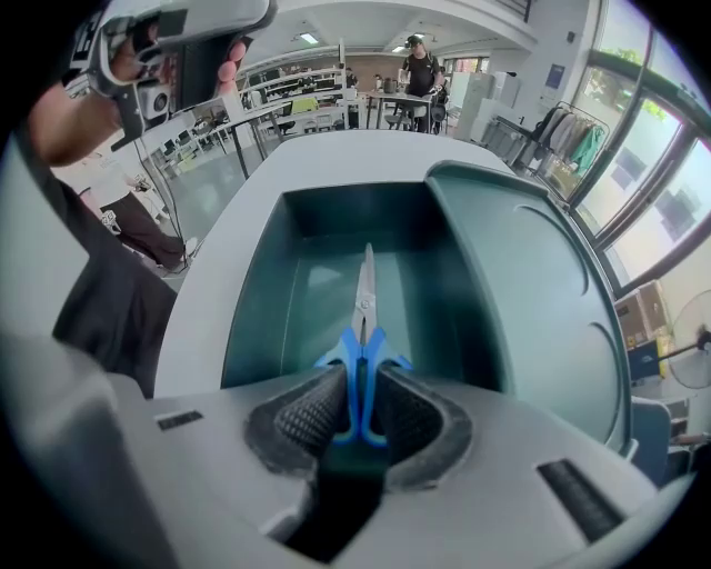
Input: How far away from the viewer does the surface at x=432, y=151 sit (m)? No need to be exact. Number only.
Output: 0.30
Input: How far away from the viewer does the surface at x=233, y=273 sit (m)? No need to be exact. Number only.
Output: 0.16
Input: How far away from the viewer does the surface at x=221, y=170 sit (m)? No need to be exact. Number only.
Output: 2.14
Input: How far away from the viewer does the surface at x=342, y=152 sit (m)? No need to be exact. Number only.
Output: 0.29
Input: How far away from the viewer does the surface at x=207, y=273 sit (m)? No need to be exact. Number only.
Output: 0.16
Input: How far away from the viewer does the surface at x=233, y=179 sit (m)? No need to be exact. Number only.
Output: 1.86
